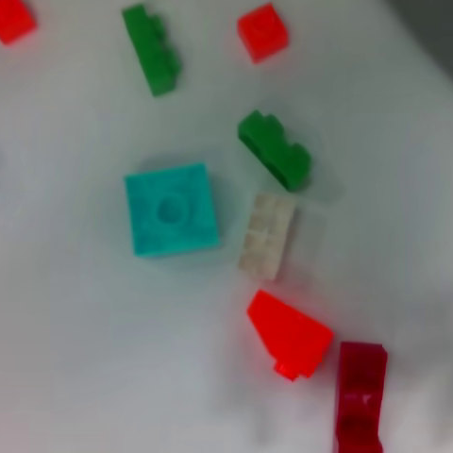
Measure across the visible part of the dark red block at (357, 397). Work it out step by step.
Actual size ≈ 1.6 cm
Opposite edges: (338, 396), (382, 399)
Size in pixels = sqrt((382 - 338)^2 + (399 - 396)^2) = 44 px
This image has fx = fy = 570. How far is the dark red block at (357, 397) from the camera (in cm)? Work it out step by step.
Distance from the camera = focal length * actual size / size in pixels = 570 * 1.6 / 44 = 20.7 cm
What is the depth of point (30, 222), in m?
0.227
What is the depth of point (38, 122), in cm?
23.4
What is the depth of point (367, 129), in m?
0.232
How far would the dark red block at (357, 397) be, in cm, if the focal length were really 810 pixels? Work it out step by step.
Distance from the camera = focal length * actual size / size in pixels = 810 * 1.6 / 44 = 29.5 cm
